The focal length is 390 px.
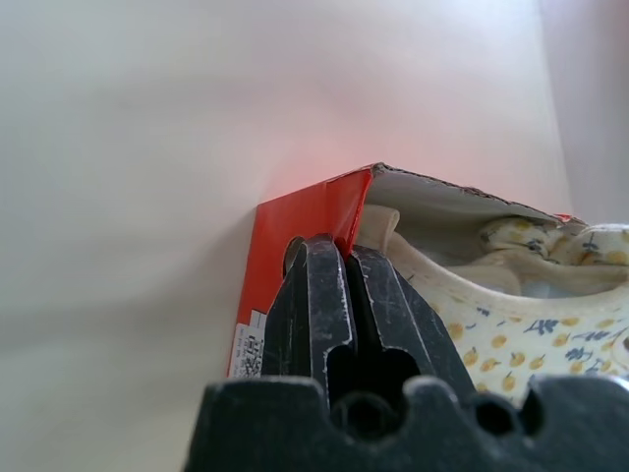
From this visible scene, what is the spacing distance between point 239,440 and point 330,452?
0.039 feet

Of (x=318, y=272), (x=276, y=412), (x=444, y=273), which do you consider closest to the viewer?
(x=276, y=412)

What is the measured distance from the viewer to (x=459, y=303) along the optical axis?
11.9 cm

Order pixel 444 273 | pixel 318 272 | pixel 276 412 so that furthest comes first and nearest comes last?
pixel 444 273, pixel 318 272, pixel 276 412

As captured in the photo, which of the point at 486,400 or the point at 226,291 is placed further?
the point at 226,291

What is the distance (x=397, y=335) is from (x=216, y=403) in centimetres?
3.0

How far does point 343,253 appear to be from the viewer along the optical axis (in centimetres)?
8.9

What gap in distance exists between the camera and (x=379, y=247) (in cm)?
11.2

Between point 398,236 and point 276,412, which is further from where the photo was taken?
point 398,236

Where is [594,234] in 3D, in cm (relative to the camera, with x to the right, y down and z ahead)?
(9.9, 0.0, 13.4)

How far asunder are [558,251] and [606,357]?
0.140 ft

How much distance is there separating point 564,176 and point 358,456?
26.1 centimetres

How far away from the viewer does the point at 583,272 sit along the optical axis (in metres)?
0.133

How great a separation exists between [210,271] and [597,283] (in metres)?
0.133

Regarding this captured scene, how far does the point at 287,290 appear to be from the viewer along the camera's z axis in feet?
0.247

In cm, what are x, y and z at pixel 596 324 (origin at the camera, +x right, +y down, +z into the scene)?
(9.5, 3.0, 12.7)

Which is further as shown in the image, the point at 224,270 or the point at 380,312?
the point at 224,270

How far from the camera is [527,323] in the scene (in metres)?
0.122

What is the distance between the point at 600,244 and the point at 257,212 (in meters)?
0.121

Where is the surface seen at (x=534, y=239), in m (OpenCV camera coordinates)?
(0.081, 0.001, 0.138)

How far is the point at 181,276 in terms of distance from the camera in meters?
0.130

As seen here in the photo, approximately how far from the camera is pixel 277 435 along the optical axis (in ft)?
0.168

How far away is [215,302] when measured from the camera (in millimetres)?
136
